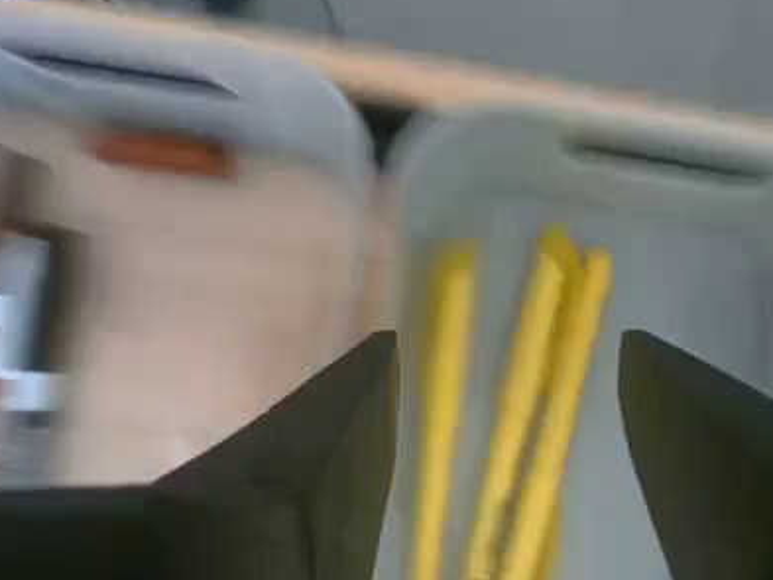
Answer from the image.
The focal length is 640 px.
Operator: Find the gripper displacement, left-right and up-down in the camera view, that aligns it with the yellow marker at 443,376.
a. left by 0.5 inches, then up by 2.3 inches
b. left by 0.5 inches, then down by 2.3 inches
Robot: b. left by 0.5 inches, then down by 2.3 inches
Operator: How far is the yellow marker at 443,376 in front of your fingers, counting only the gripper's forward direction?
a. 3.5 inches
b. 7.4 inches
Robot: a. 3.5 inches
